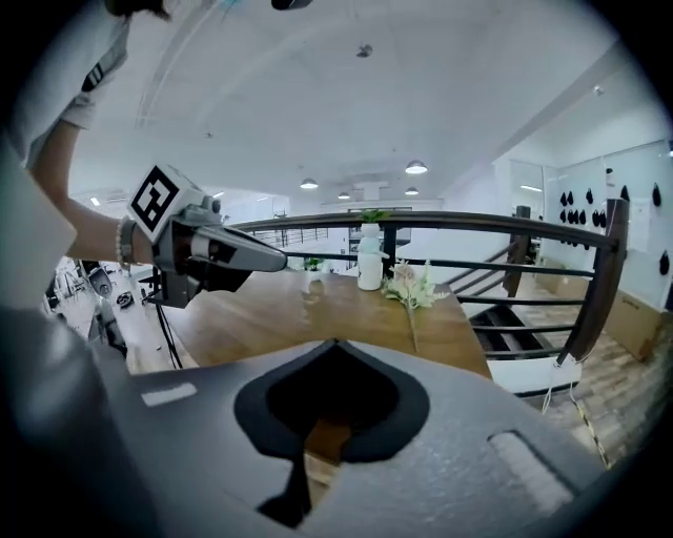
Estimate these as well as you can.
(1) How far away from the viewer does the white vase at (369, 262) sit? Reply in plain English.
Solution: About 521 millimetres from the camera.
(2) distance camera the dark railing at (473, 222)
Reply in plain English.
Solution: The dark railing at (473, 222) sits about 553 millimetres away.
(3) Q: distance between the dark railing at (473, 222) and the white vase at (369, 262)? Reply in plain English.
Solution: Just about 516 millimetres.
